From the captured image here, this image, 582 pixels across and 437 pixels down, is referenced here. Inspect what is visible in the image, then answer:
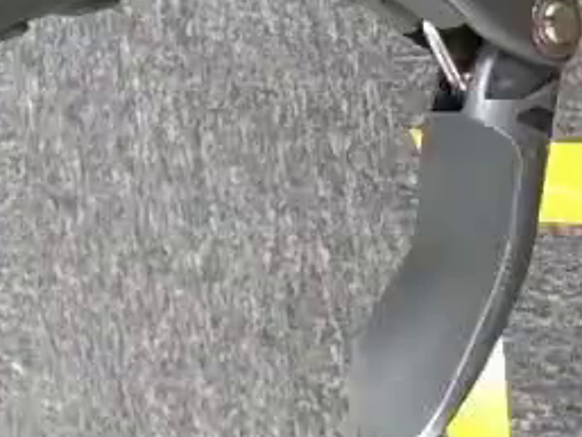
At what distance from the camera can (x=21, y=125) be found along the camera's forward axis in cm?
109.0

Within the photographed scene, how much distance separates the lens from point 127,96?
3.209 feet

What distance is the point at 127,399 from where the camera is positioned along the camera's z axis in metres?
1.07

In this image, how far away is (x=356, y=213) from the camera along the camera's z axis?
82.8 cm

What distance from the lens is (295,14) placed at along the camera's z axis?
82.9 centimetres

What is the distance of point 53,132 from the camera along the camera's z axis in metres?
1.06

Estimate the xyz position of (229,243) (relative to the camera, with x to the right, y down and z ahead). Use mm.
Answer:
(-51, 22, 930)

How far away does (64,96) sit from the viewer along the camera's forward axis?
103.9 cm

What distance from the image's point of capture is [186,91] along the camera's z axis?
0.93 metres

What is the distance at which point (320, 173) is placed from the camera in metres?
0.84
